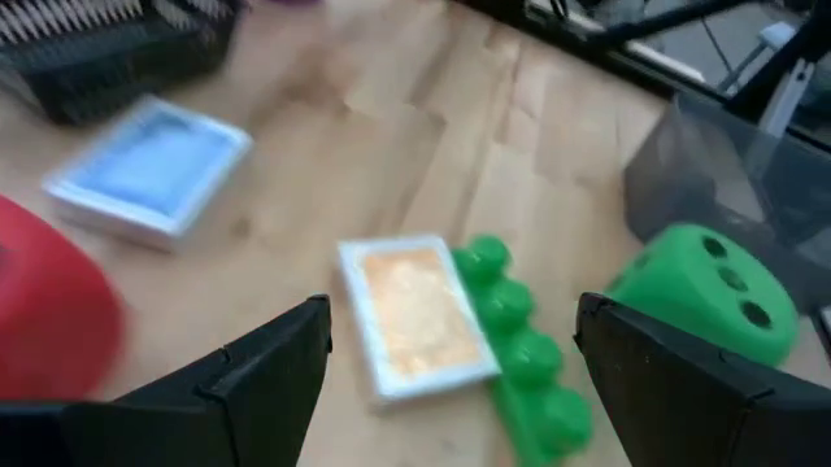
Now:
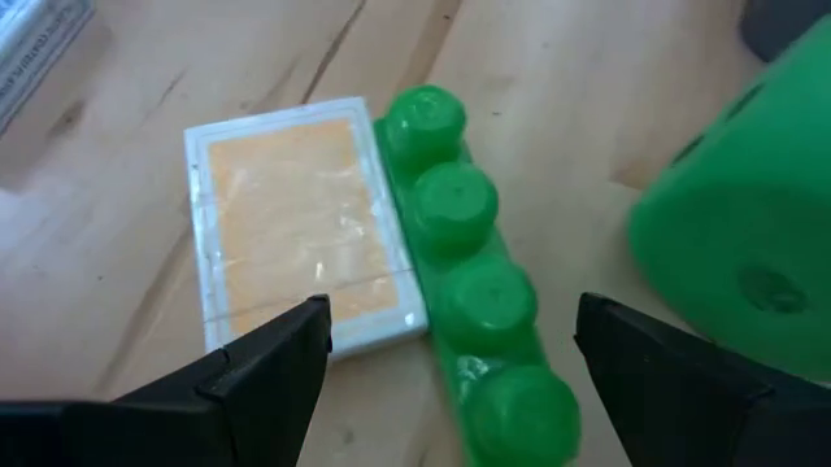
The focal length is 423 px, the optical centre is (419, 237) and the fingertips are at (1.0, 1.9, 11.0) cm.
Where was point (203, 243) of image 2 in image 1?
[366, 315]
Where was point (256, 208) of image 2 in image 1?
[393, 297]
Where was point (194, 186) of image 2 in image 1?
[354, 280]
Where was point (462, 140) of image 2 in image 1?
[509, 266]
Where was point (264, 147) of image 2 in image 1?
[391, 261]
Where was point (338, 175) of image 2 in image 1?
[435, 281]
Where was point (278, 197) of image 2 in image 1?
[404, 292]
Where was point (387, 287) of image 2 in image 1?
[472, 348]
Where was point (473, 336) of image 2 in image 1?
[527, 376]
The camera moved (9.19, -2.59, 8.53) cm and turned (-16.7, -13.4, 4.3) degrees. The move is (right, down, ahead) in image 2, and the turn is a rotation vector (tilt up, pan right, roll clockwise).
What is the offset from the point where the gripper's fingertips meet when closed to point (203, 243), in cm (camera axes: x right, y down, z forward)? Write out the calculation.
In image 1: (366, 315)
Lens distortion: small
With the camera's turn undone = (366, 315) rotated by (16.7, 13.4, -4.3) degrees = (467, 190)
Shift in x = 467 - 203 = 264 px
Pixels from centre = 467 - 419 = 48 px
Depth = (focal length * move right - pixels from centre * move ahead) / shift = (423 * 9.19 - 48 * 8.53) / 264 = (3887.37 - 409.44) / 264 = 3477.93 / 264 = 13.2 cm
Right of the camera = (x - centre x) * depth / focal length = (203 - 419) * 13.2 / 423 = -6.7 cm
Down from the camera = (y - centre y) * depth / focal length = (243 - 237) * 13.2 / 423 = 0.2 cm
Offset = (right, down, depth) - fingertips = (-6.7, 0.2, 13.2) - (1.0, 1.9, 11.0) = (-7.7, -1.7, 2.2) cm
Between the fingers? no
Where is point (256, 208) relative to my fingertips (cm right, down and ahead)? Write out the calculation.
In image 1: (393, 297)
Lens distortion: small
With the camera's turn undone = (393, 297) rotated by (16.7, 13.4, -4.3) degrees = (493, 170)
Shift in x = 493 - 256 = 237 px
Pixels from centre = 493 - 419 = 74 px
Depth = (focal length * move right - pixels from centre * move ahead) / shift = (423 * 9.19 - 74 * 8.53) / 237 = (3887.37 - 631.22) / 237 = 3256.15 / 237 = 13.7 cm
Right of the camera = (x - centre x) * depth / focal length = (256 - 419) * 13.7 / 423 = -5.3 cm
Down from the camera = (y - centre y) * depth / focal length = (208 - 237) * 13.7 / 423 = -0.9 cm
Offset = (right, down, depth) - fingertips = (-5.3, -0.9, 13.7) - (1.0, 1.9, 11.0) = (-6.3, -2.8, 2.7) cm
Between the fingers? no
